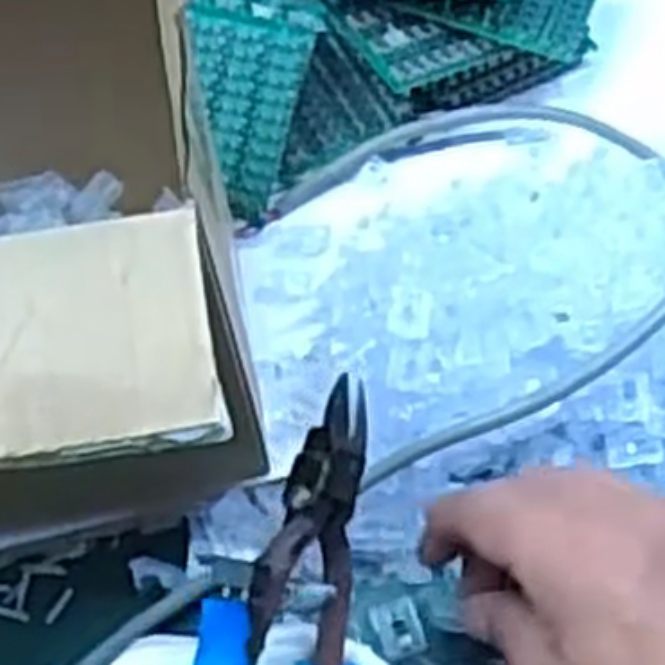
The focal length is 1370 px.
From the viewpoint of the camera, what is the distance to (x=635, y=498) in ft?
1.373

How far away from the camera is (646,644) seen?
0.392 metres

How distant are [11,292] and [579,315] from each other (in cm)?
23.0

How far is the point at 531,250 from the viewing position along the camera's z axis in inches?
20.75

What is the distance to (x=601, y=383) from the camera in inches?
20.18

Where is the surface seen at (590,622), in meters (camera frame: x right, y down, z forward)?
(0.076, 0.086, 0.400)

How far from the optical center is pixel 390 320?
52.0 cm

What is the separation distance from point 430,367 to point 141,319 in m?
0.173

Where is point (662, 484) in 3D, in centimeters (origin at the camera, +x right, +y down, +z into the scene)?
(12.6, 5.8, 51.5)

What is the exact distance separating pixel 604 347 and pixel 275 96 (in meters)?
0.175

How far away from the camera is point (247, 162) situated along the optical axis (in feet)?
1.889

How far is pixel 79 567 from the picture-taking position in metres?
0.519

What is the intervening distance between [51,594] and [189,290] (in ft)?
0.637

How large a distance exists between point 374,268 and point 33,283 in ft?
0.653

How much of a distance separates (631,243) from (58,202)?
222mm

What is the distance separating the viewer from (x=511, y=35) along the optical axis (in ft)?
1.940

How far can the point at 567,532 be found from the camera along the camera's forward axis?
41.1cm

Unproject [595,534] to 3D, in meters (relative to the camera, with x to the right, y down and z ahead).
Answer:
(0.079, 0.061, 0.408)
